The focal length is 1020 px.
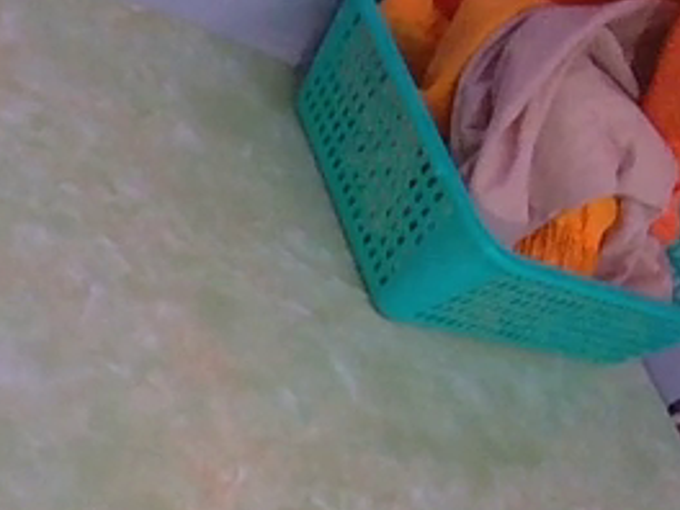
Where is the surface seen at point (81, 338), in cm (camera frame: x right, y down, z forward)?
(-12.1, 3.9, 46.0)

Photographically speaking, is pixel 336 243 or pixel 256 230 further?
pixel 336 243

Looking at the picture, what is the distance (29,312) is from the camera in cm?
44.6

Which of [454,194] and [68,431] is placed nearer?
[68,431]

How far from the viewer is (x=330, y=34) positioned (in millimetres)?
695

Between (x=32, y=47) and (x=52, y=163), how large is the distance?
89mm

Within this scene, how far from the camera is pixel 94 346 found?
462 millimetres

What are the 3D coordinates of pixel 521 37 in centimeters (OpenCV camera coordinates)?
(10.7, -13.0, 64.3)

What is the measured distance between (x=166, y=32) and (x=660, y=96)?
31.9 cm

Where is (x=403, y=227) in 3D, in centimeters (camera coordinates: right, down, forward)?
(3.6, -1.5, 62.2)

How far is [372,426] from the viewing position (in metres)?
0.575

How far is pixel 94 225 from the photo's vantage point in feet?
1.686

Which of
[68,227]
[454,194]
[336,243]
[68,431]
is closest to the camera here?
[68,431]

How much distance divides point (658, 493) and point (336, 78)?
38.7 centimetres

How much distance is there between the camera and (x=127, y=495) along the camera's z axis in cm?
42.2

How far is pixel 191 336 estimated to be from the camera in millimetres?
514

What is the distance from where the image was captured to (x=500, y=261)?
56.7cm

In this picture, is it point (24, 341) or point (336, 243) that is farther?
point (336, 243)

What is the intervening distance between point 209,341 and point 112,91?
0.174 metres

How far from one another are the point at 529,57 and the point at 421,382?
20.5 cm

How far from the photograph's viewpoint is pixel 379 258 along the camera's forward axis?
644 millimetres

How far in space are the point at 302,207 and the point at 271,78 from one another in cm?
12.6

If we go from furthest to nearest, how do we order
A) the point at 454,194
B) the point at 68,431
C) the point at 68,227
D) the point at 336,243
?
the point at 336,243, the point at 454,194, the point at 68,227, the point at 68,431
